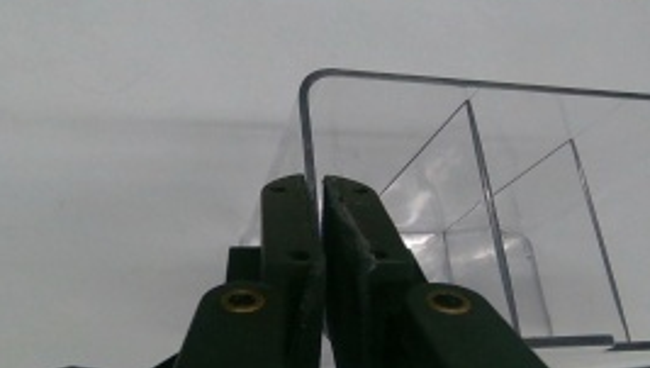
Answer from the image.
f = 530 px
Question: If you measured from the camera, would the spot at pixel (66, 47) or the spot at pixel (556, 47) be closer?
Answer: the spot at pixel (66, 47)

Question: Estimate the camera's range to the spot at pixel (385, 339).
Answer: 0.082 m

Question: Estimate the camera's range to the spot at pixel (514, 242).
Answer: 0.232 m

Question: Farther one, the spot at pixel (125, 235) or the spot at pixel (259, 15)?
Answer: the spot at pixel (259, 15)

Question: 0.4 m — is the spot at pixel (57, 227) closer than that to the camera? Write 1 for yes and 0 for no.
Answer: 1

